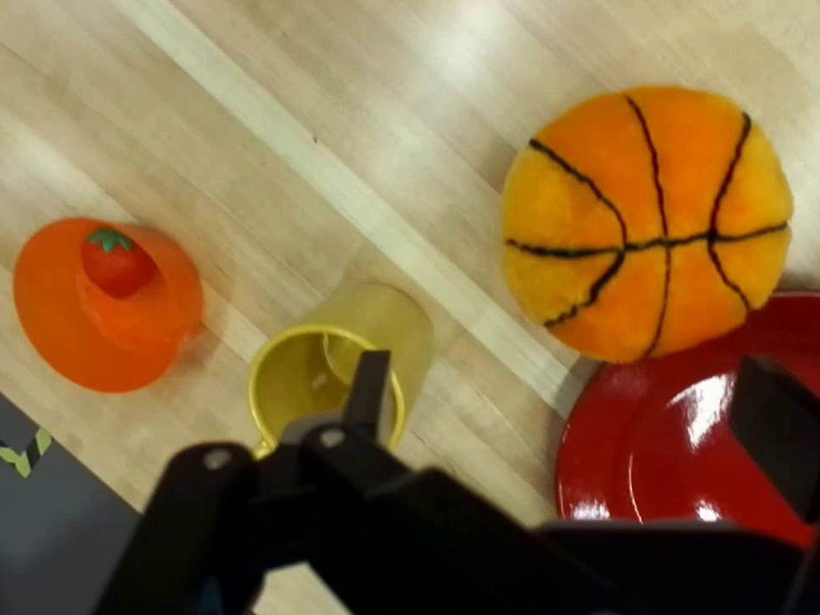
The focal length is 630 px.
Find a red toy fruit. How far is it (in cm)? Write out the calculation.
Location: (120, 265)
Opposite edges: (94, 285), (135, 241)
Apparent size = √((135 − 94)² + (285 − 241)²) = 60 px
Physical size ≈ 4.0 cm
Depth = focal length × physical size / apparent size = 630 × 4.0 / 60 = 42.0 cm
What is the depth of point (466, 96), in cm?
36.8
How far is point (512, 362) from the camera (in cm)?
40.4
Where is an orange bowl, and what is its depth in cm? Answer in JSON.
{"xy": [64, 317], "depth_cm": 43.1}
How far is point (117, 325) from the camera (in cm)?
44.6
